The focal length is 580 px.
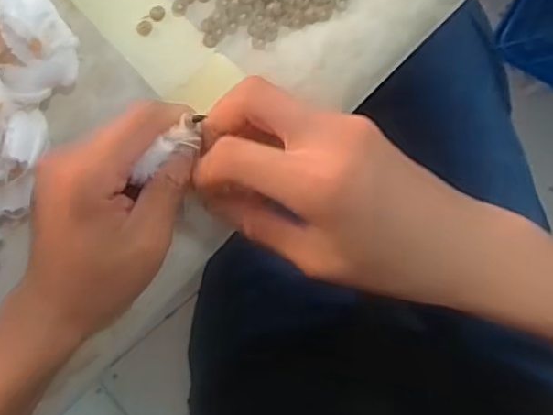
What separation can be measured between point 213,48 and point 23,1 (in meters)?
0.113

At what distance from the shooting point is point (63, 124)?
0.323 meters

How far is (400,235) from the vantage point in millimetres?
271

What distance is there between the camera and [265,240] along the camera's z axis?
0.972 ft

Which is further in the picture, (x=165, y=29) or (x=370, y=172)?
(x=165, y=29)

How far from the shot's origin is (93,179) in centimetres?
25.8

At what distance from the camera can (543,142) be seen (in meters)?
1.091

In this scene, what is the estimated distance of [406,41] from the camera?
1.131 feet

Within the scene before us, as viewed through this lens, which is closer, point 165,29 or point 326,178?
point 326,178

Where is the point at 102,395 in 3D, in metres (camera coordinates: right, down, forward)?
(-0.317, 0.325, 1.059)

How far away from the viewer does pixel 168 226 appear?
0.947ft

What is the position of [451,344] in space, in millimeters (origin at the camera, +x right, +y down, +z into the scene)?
(126, 98, 511)

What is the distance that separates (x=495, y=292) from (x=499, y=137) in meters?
0.280

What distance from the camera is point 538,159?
43.19 inches

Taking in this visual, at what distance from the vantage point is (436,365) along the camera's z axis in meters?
0.499

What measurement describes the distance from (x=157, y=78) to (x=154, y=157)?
73 mm

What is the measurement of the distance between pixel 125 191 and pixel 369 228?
11.4 centimetres

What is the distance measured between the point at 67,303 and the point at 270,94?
0.468 feet

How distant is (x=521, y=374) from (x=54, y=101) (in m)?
0.394

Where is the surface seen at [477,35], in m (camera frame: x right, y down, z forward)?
(0.181, -0.164, 0.565)
